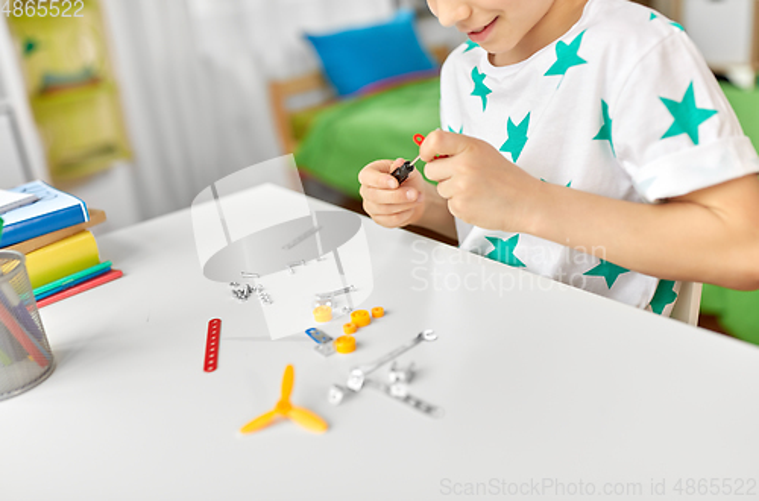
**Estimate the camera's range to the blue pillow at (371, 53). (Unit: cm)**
Its depth is about 407.5cm.

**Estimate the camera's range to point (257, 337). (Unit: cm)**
Its depth is about 145.7cm.

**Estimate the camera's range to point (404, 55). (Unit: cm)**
Its depth is about 417.4cm.

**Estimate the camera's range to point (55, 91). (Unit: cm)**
Its depth is about 363.6cm.

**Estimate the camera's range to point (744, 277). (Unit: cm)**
Its depth is about 143.7cm.

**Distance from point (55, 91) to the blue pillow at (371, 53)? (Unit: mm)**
It's about 1287mm.

